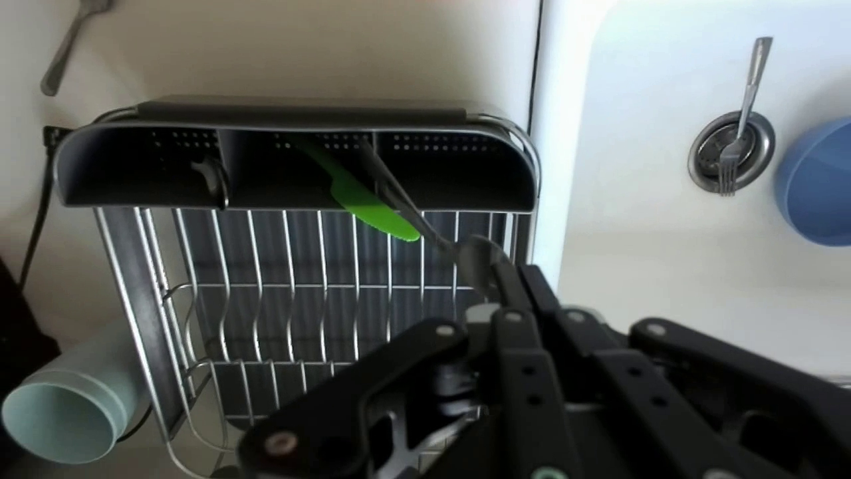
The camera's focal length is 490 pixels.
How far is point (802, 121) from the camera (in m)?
0.63
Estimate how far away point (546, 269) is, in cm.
50.3
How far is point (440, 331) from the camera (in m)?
0.12
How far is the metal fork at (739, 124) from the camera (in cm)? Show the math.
Real span ≈ 19.7 cm
Opposite edges: (722, 195), (761, 37)
Apparent span = √((761 − 722)² + (195 − 37)²) = 163 px
Depth = focal length × real span ÷ apparent span = 490 × 19.7 ÷ 163 = 59.2 cm
